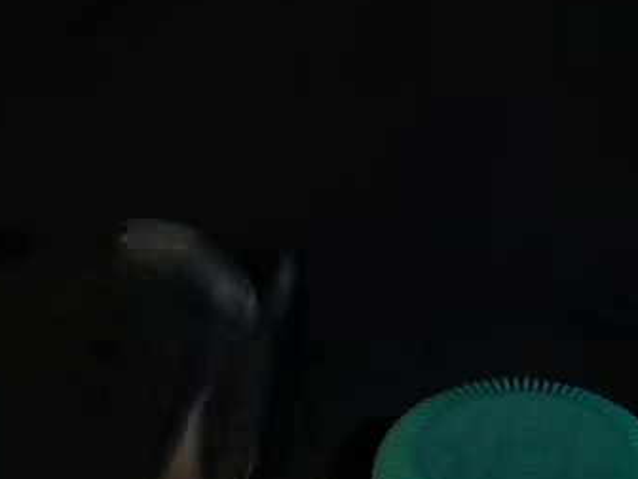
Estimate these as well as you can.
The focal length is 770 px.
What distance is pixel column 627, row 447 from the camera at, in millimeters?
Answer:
The camera is 66 mm from pixel column 627, row 447.
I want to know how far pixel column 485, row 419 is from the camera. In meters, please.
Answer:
The depth is 0.072 m.
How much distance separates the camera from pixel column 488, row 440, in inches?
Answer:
Roughly 2.7 in from the viewpoint.
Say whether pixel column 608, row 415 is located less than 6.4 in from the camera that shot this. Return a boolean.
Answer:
true
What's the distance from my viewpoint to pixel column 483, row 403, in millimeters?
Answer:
The depth is 74 mm.
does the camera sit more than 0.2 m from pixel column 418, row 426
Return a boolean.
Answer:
false
